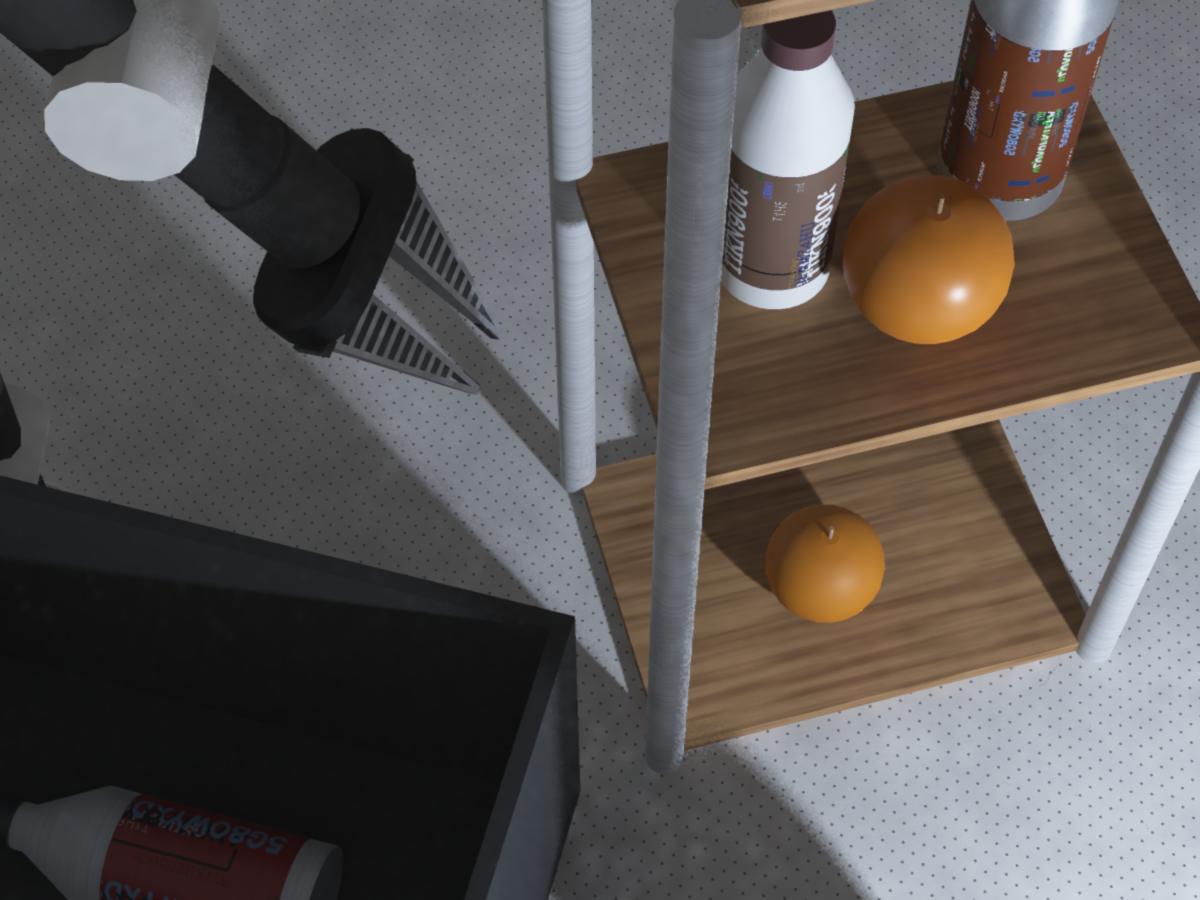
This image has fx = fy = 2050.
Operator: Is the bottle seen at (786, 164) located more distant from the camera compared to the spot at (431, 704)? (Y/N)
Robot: N
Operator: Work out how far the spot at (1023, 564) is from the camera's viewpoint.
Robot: Roughly 1.230 m
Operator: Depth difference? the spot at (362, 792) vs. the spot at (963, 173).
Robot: Roughly 0.186 m
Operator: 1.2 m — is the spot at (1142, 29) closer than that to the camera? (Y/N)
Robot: N
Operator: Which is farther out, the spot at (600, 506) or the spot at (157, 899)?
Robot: The spot at (600, 506)
